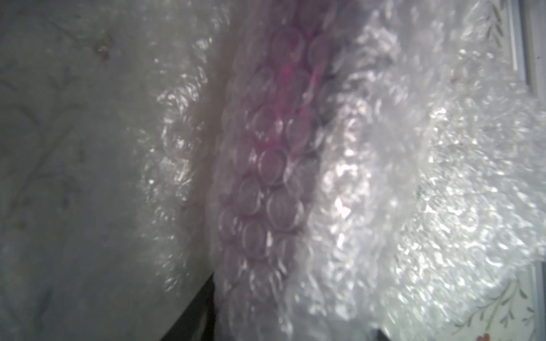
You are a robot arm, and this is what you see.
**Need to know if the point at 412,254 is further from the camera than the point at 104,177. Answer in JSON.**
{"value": true}

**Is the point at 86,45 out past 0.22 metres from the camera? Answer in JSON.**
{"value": false}

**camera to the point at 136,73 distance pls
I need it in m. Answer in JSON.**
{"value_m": 0.096}

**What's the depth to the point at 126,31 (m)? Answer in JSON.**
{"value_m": 0.094}

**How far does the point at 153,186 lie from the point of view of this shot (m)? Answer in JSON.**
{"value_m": 0.099}

